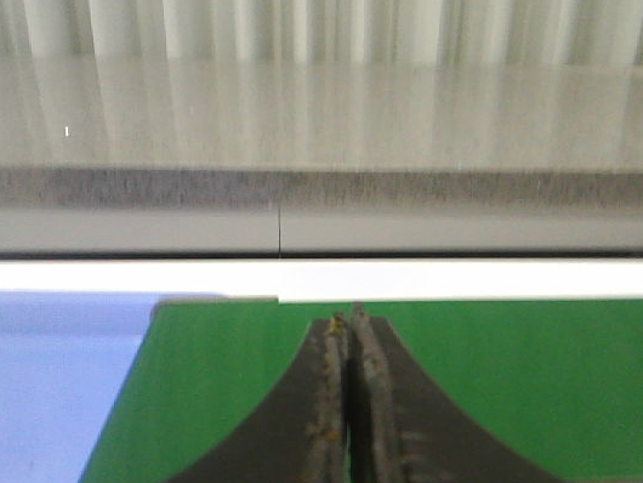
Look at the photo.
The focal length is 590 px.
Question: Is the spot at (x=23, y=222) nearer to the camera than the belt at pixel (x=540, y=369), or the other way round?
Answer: The belt at pixel (x=540, y=369)

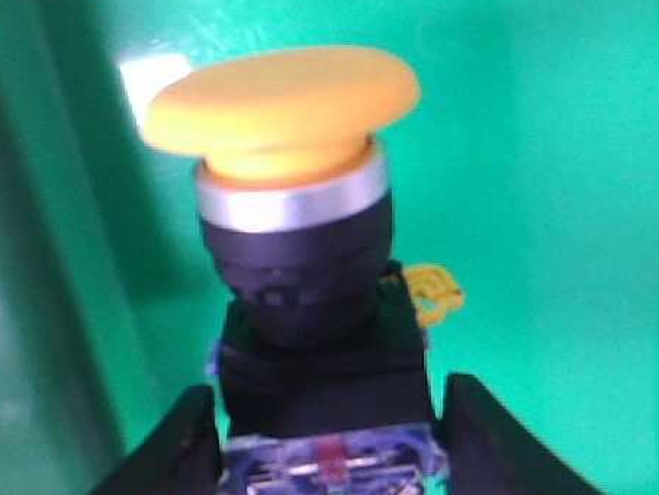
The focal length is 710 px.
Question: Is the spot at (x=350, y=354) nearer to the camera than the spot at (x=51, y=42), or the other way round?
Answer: The spot at (x=350, y=354)

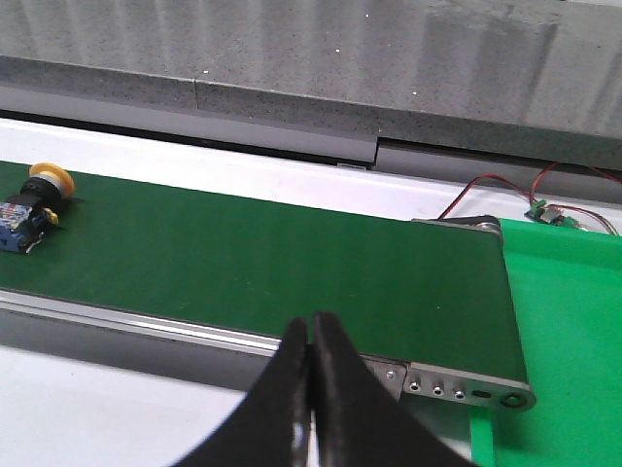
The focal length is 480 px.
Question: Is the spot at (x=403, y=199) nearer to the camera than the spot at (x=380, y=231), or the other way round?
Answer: The spot at (x=380, y=231)

